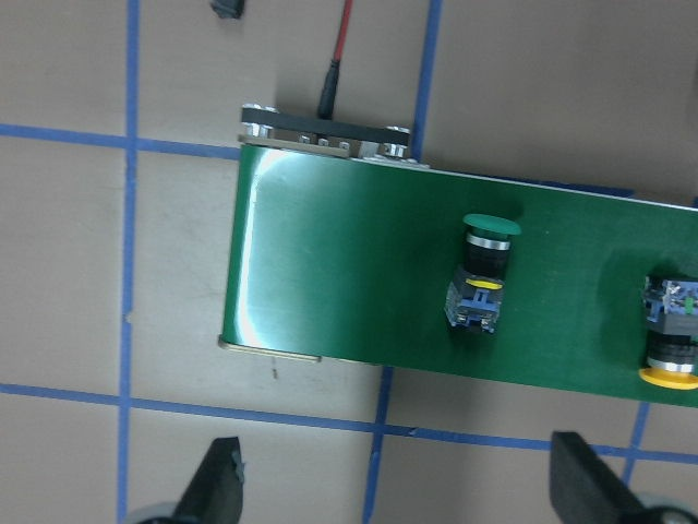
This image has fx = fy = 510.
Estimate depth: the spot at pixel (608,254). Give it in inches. 14.4 inches
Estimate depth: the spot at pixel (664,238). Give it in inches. 14.3 inches
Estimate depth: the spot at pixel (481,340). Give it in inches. 14.8 inches
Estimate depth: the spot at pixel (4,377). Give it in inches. 18.5 inches
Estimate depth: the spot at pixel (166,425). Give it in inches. 18.7 inches
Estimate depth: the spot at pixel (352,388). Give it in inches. 18.3 inches
